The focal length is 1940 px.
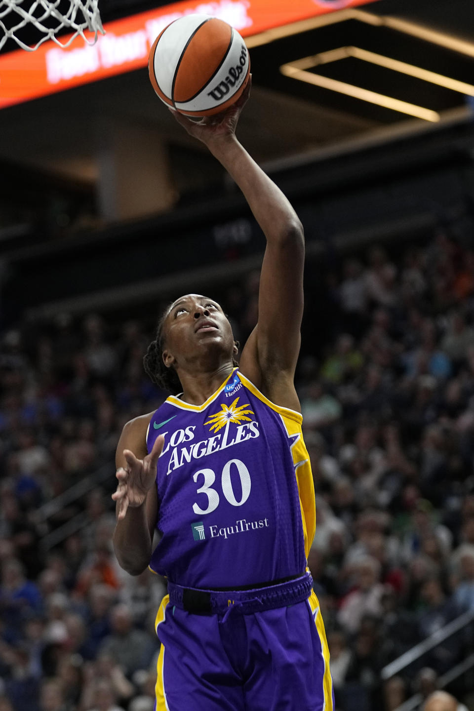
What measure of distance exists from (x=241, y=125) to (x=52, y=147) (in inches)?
174

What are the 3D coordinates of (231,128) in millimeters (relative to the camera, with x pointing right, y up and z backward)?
(-19, 769, -6559)

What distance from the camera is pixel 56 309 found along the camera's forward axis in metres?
34.7

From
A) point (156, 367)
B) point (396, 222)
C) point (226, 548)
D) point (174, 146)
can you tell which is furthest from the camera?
point (174, 146)

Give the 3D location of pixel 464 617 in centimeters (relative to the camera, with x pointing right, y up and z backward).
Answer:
(171, -197, -1453)

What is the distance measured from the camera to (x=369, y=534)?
16953 millimetres

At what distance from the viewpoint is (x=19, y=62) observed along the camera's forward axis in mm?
20359

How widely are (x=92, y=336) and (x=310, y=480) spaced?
23.8 metres

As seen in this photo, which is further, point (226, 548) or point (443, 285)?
point (443, 285)

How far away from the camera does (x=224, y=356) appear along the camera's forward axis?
6.69 meters

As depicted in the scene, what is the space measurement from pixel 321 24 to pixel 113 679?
9.75 m

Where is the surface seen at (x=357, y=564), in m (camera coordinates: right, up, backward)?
(1.01, -1.75, -16.27)

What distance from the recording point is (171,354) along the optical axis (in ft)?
22.6

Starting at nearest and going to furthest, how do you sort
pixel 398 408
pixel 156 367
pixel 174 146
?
pixel 156 367, pixel 398 408, pixel 174 146

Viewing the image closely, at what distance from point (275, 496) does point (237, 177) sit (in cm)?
106

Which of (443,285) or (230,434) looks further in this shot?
(443,285)

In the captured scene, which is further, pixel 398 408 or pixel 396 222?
pixel 396 222

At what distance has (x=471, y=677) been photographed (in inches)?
564

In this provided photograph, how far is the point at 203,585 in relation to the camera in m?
6.06

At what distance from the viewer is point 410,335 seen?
76.7 feet

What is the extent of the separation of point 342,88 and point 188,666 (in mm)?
23934

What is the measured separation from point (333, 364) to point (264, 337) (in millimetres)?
17887

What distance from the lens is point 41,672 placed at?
18.3 meters
